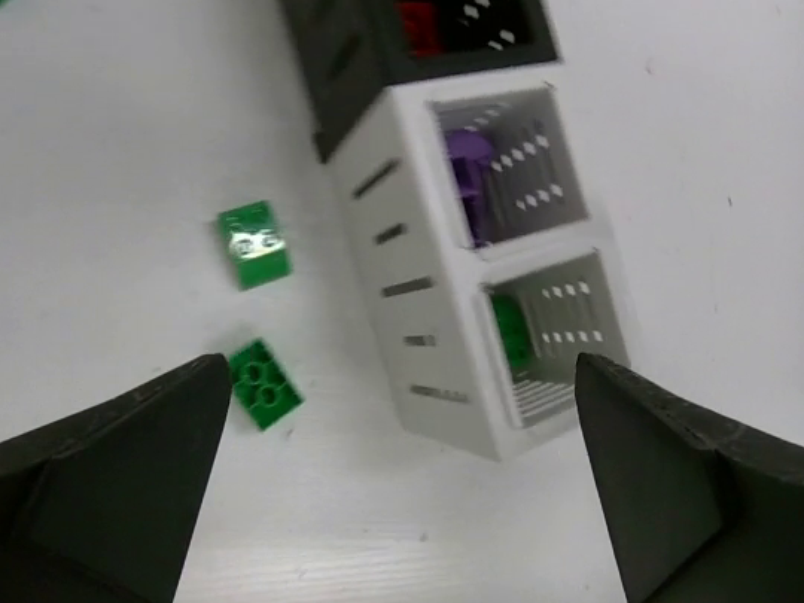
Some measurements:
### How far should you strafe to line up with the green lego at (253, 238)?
9.4 cm left

